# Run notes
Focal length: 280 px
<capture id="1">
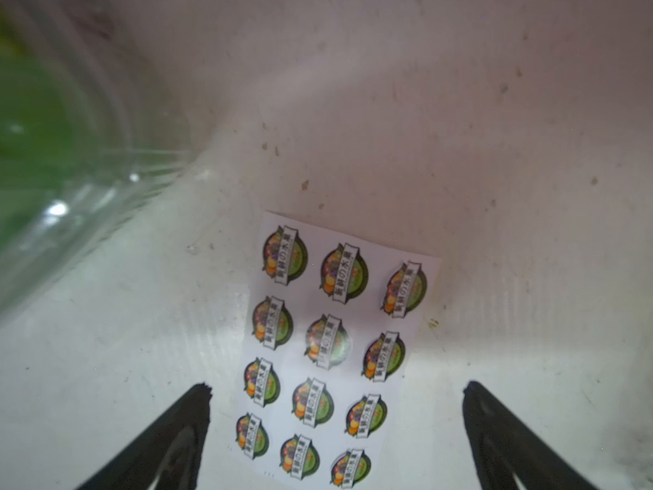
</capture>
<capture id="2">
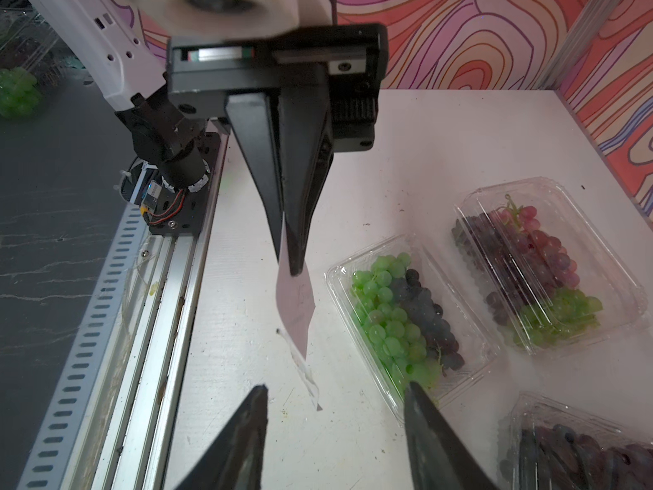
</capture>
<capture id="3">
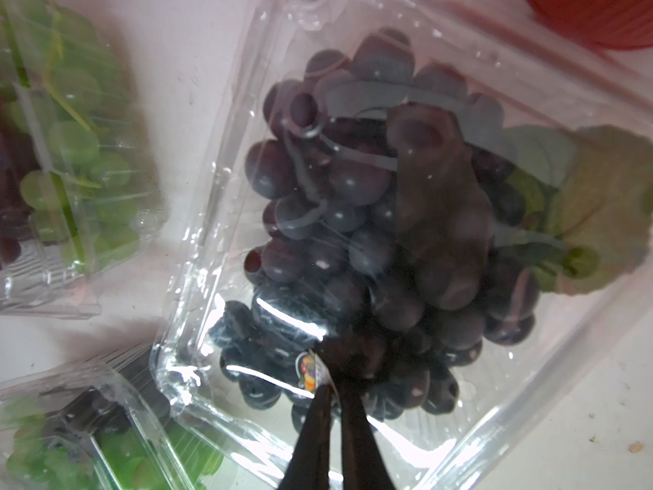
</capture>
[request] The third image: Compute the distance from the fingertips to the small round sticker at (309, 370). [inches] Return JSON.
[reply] {"value_in": 0.5}
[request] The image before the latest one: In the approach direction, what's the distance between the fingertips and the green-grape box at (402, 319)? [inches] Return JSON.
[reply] {"value_in": 7.2}
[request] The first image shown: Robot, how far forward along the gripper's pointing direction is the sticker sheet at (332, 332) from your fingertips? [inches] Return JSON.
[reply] {"value_in": 1.3}
